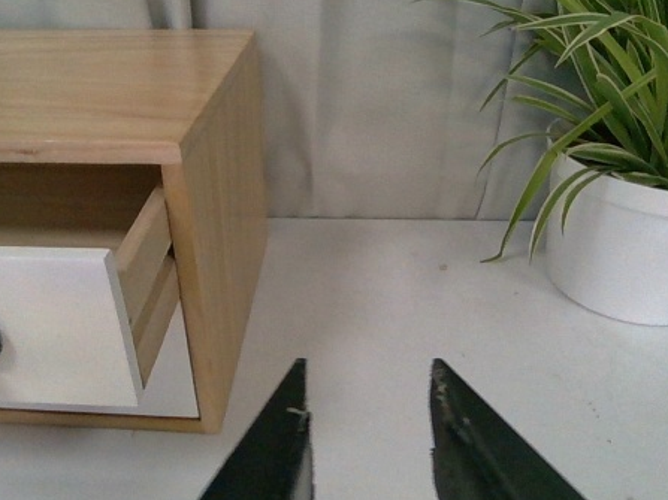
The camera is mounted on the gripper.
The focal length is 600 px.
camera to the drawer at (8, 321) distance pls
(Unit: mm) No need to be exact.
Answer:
238mm.
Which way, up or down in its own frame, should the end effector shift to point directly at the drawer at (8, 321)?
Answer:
Down.
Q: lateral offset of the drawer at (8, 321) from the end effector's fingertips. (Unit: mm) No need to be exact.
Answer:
129mm left.
